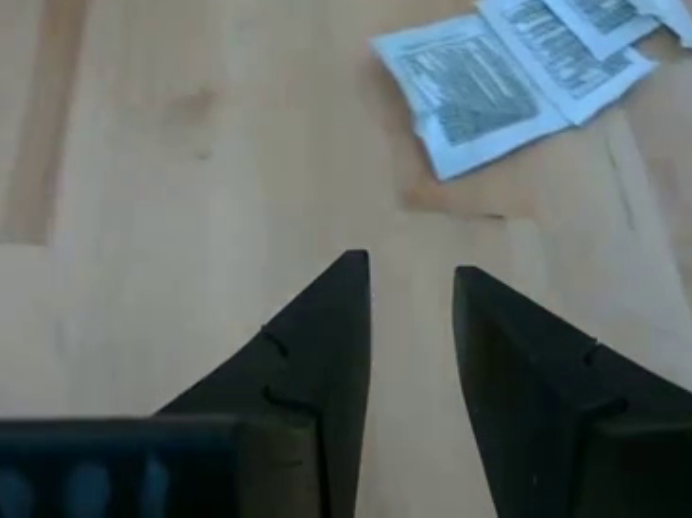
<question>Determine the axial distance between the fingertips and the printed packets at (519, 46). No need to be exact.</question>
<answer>118 mm</answer>
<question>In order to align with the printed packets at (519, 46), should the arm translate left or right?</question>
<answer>Right</answer>
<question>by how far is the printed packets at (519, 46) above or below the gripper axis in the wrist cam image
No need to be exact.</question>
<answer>28 mm up</answer>
